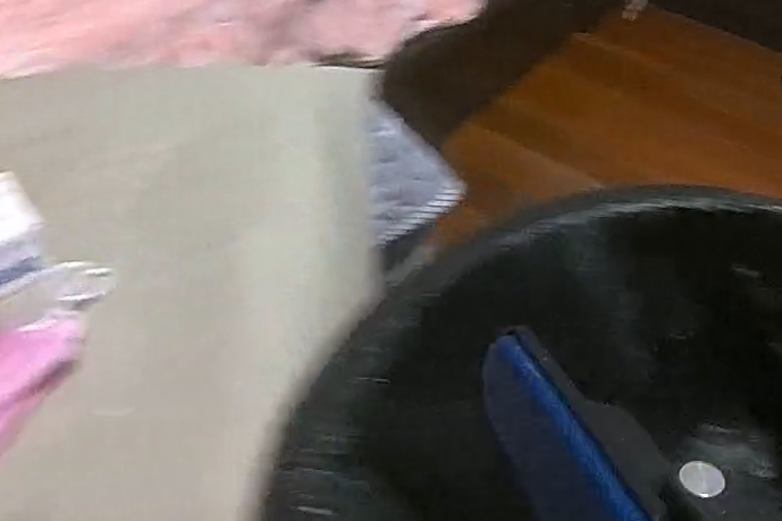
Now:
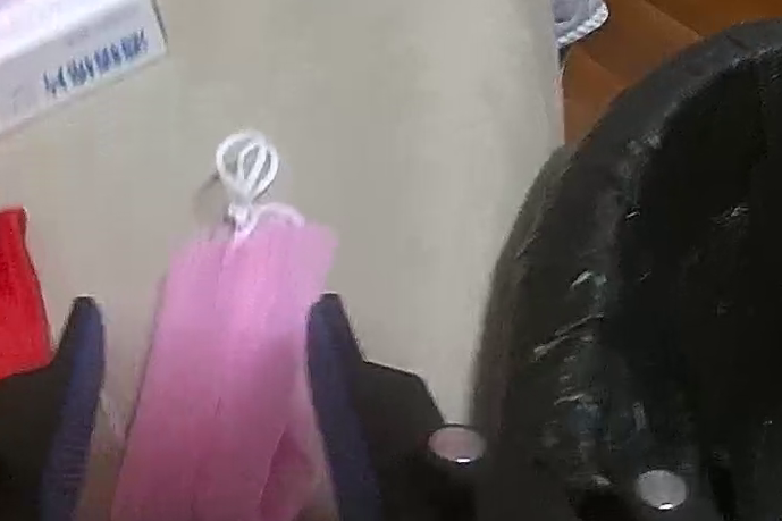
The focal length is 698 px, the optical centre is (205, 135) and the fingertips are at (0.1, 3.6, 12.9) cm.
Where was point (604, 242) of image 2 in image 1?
[345, 405]
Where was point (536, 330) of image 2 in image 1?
[290, 468]
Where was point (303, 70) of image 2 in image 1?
[150, 280]
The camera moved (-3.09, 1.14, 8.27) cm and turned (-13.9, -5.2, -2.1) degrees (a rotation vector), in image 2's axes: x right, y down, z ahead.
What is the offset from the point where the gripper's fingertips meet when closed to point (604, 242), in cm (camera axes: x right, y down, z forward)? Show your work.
Match in image 1: (345, 405)
Lens distortion: too large to triangulate
Depth ≈ 14.4 cm
Right of the camera ≈ 9.4 cm
Down from the camera ≈ 2.5 cm
From the fingertips = (right, down, depth) - fingertips = (9.4, 2.5, 14.4) - (0.1, 3.6, 12.9) = (9.3, -1.1, 1.5) cm
Between the fingers? no
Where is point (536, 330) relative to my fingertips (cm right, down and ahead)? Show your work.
Match in image 1: (290, 468)
Lens distortion: too large to triangulate
Depth ≈ 13.7 cm
Right of the camera ≈ 7.3 cm
Down from the camera ≈ 4.3 cm
From the fingertips = (right, down, depth) - fingertips = (7.3, 4.3, 13.7) - (0.1, 3.6, 12.9) = (7.2, 0.7, 0.8) cm
Between the fingers? no
